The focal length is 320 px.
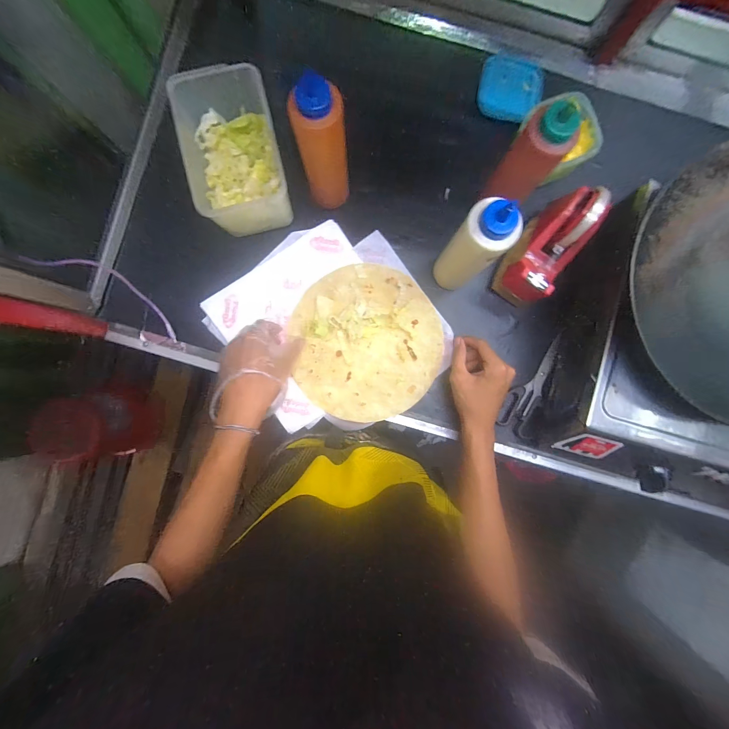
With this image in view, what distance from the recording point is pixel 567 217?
43.6 cm

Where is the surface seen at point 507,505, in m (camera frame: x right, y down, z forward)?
(0.455, 0.449, 1.011)

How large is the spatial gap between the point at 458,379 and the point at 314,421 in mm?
234

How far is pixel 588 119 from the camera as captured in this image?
1.542ft

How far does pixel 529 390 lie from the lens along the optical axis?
51.8 centimetres

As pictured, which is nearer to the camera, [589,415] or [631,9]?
[589,415]

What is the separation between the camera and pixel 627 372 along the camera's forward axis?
40.7 cm

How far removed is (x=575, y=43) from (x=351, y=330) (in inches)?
25.02

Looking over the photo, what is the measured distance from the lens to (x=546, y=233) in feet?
1.487

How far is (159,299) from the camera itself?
0.579 metres

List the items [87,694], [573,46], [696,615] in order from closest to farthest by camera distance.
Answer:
[87,694] → [573,46] → [696,615]

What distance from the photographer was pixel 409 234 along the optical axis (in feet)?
1.764

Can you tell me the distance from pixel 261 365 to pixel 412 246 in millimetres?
315

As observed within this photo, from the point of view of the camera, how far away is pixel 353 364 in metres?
0.517

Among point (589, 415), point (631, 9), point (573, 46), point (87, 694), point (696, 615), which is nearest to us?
point (87, 694)

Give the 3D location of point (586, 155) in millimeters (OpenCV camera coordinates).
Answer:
(335, -316, 479)

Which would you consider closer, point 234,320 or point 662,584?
point 234,320

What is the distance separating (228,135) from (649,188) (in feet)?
2.025

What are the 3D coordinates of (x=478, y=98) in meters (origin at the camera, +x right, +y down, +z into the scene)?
(0.189, -0.441, 0.525)

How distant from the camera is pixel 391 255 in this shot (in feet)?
1.714

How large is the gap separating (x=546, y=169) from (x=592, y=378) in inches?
10.59

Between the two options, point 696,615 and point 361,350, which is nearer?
point 361,350

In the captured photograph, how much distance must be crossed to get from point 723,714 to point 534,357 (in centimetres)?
89.8
